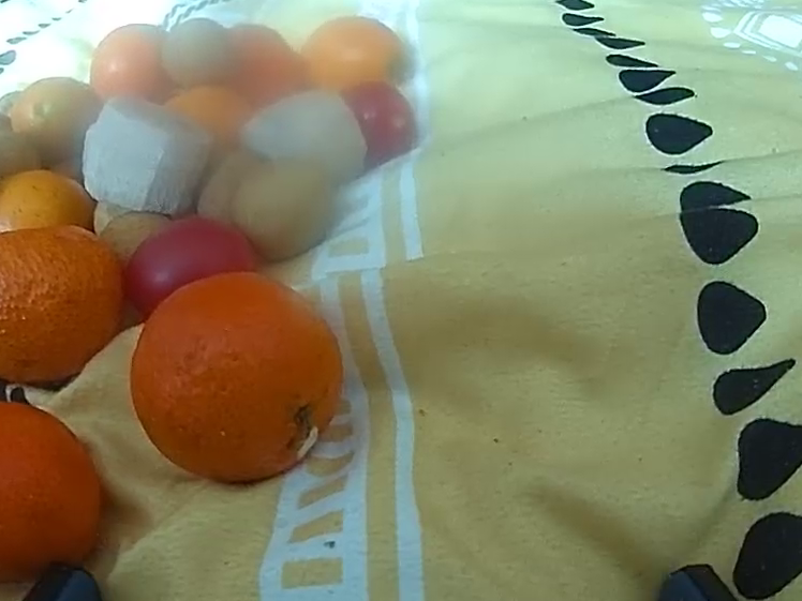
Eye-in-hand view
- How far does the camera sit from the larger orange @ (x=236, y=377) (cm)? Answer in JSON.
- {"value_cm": 10.6}
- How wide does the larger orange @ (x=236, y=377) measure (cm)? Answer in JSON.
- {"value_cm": 3.7}
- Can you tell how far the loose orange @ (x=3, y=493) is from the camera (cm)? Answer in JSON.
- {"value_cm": 10.0}
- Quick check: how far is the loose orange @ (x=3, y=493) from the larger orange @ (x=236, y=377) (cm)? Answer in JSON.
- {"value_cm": 4.6}
